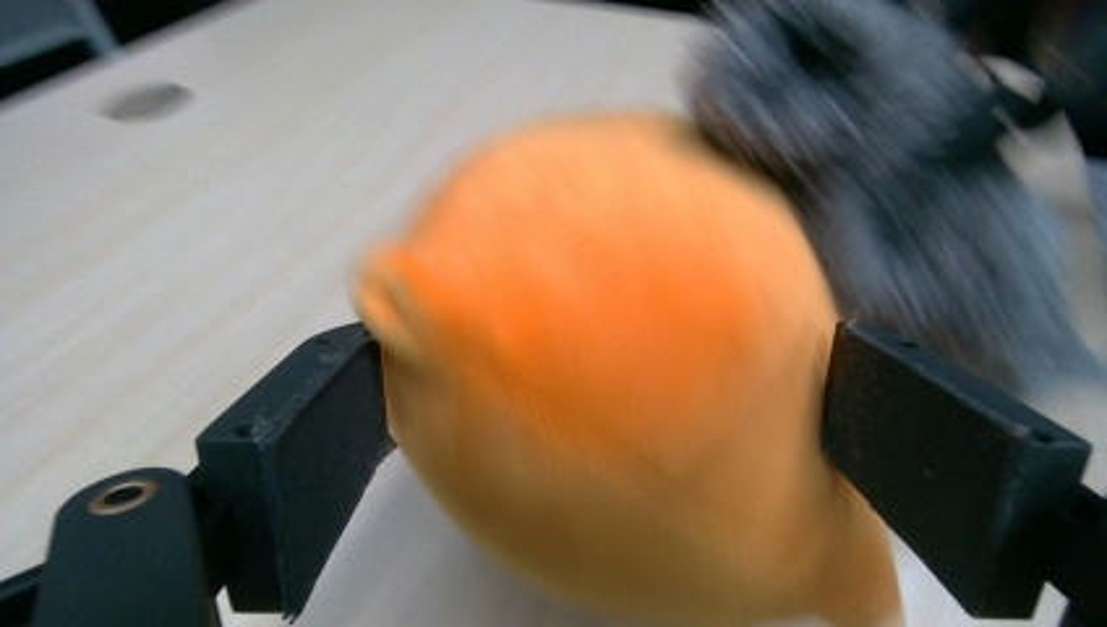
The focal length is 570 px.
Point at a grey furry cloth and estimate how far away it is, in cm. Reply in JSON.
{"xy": [836, 95], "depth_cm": 12.0}
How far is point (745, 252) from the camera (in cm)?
9.0
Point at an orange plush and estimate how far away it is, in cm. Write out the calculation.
Position in the image: (596, 301)
Endpoints: (400, 441), (828, 347)
Size in pixels = √((828 - 400)² + (441 - 347)²) = 438 px
Real size ≈ 7.4 cm
Distance from the camera = focal length × real size / size in pixels = 570 × 7.4 / 438 = 9.6 cm
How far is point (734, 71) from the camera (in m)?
0.120
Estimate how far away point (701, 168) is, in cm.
10.4
